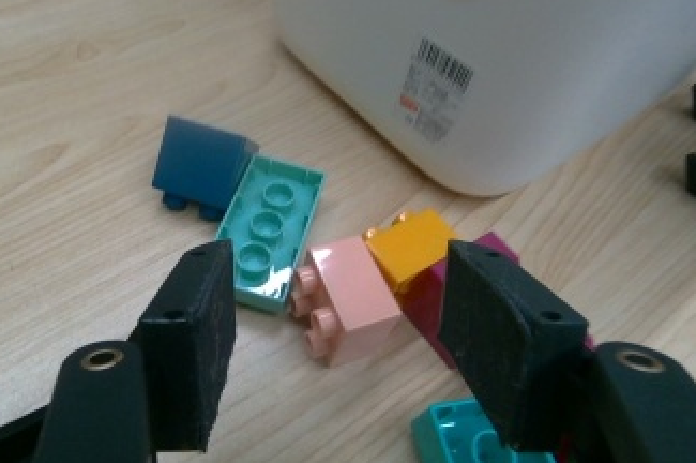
Tell me whether the mint plate at pixel 273,223 needs to go down or up in the image to reach the pink brick at pixel 350,305.
A. down B. up
A
In the image, to move the pink brick at pixel 350,305 to the barcode label, is the direction down or up?
A. up B. down
A
Is the dark blue brick at pixel 198,163 narrow enough for gripper fingers that max out at 3 in?
A. Yes B. No
A
In screen terms, is the barcode label up or down from the orange brick at pixel 414,243?
A. up B. down
A
Given a 2 in finger opening, is the orange brick at pixel 414,243 too wide?
A. Yes B. No
B
Which way along the image's horizontal axis does the orange brick at pixel 414,243 need to go to meet the mint plate at pixel 273,223? Select left or right.
A. left B. right
A
As the image shows it, is the barcode label left or right of the mint plate at pixel 273,223?
A. left B. right
B
